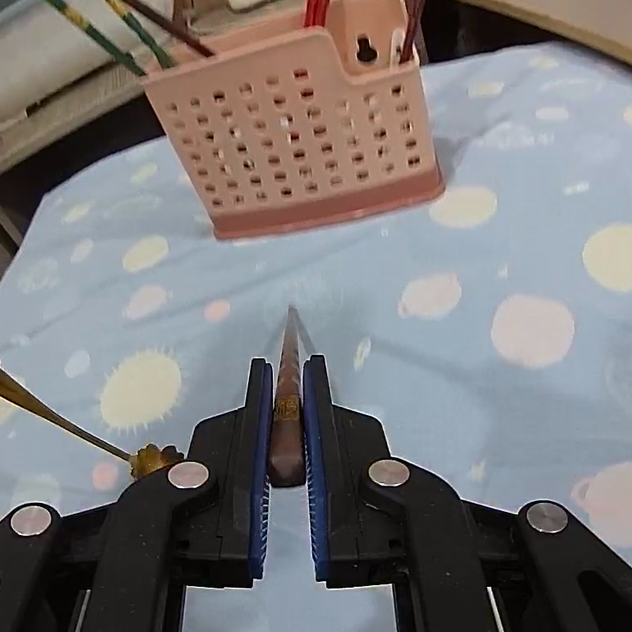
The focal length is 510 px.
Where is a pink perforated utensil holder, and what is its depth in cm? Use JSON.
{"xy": [288, 133], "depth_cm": 33.9}
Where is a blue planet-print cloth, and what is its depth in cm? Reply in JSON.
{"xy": [613, 326], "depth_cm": 23.5}
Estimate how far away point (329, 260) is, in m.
0.351
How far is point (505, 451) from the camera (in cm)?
21.2
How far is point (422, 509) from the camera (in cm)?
6.8
